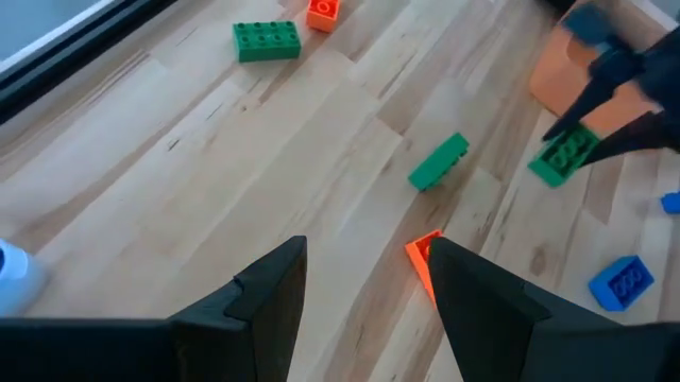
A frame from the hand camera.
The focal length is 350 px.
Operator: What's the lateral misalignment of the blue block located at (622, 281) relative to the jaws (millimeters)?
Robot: Right 287 millimeters
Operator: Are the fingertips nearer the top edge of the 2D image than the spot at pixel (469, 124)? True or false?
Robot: False
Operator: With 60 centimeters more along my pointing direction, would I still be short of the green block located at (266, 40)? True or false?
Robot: False
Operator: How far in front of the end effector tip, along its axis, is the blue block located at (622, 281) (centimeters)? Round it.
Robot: ~21 centimeters
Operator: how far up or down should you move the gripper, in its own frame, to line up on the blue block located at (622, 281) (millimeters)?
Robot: Down 156 millimeters
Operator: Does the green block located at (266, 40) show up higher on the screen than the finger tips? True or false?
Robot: True
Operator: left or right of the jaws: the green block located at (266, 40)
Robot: Left
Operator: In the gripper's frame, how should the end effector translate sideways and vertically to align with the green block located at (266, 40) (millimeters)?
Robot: Left 88 millimeters, up 83 millimeters
